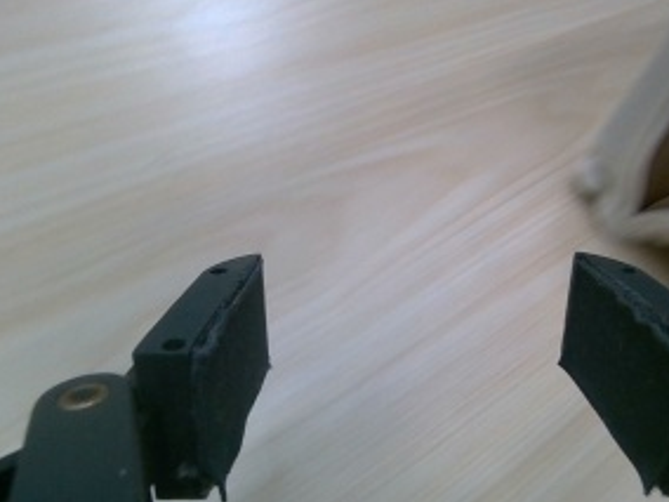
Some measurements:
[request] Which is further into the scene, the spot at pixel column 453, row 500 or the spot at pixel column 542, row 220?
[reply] spot at pixel column 542, row 220
